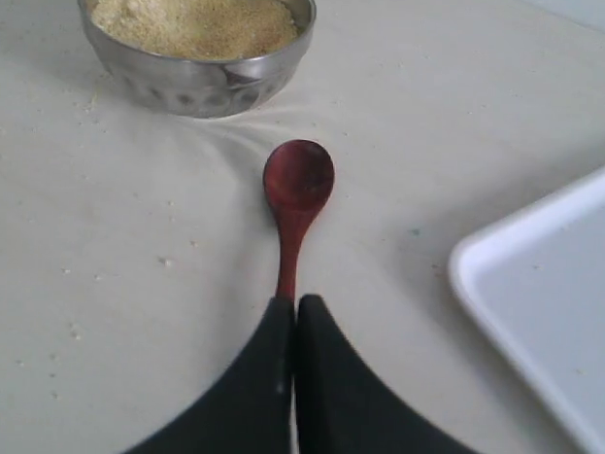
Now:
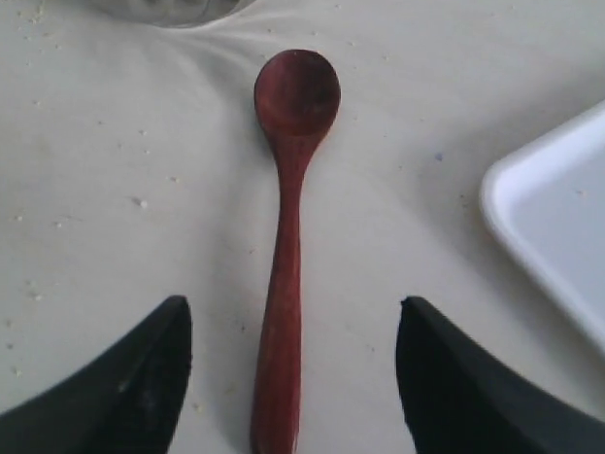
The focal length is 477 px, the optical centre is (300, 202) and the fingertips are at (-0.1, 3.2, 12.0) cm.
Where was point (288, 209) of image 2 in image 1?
[287, 271]
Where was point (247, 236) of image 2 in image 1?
[251, 294]
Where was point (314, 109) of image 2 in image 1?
[312, 189]
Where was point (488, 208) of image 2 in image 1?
[455, 277]
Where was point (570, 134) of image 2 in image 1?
[529, 216]
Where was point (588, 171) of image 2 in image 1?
[545, 249]
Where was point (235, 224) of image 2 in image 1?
[242, 282]
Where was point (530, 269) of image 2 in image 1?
[488, 331]
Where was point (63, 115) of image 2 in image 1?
[106, 188]
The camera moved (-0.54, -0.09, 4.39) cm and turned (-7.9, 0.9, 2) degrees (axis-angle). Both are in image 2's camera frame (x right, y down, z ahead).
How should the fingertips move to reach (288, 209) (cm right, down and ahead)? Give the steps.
Same point in image 1: (287, 271)
Lens distortion: small
Without the rotation = (287, 271) rotated by (7.9, -0.9, -2) degrees = (281, 205)
Disparity in x = 281 - 288 = -7 px, too small to triangulate
Depth ≈ 20.6 cm
Right of the camera = (x - centre x) * depth / focal length = (288 - 300) * 20.6 / 477 = -0.5 cm
Down from the camera = (y - centre y) * depth / focal length = (209 - 202) * 20.6 / 477 = 0.3 cm
From the fingertips = (right, down, depth) - fingertips = (-0.5, 0.3, 20.6) - (-0.1, 3.2, 12.0) = (-0.4, -2.9, 8.6) cm
Would the fingertips close on that exact spot? no
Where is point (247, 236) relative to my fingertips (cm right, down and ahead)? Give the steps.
Same point in image 1: (251, 294)
Lens distortion: small
Without the rotation = (251, 294) rotated by (7.9, -0.9, -2) degrees = (246, 229)
Disparity in y = 229 - 236 = -7 px, too small to triangulate
Depth ≈ 19.9 cm
Right of the camera = (x - centre x) * depth / focal length = (247 - 300) * 19.9 / 477 = -2.2 cm
Down from the camera = (y - centre y) * depth / focal length = (236 - 202) * 19.9 / 477 = 1.4 cm
From the fingertips = (right, down, depth) - fingertips = (-2.2, 1.4, 19.9) - (-0.1, 3.2, 12.0) = (-2.1, -1.8, 7.9) cm
Would the fingertips close on that exact spot? no
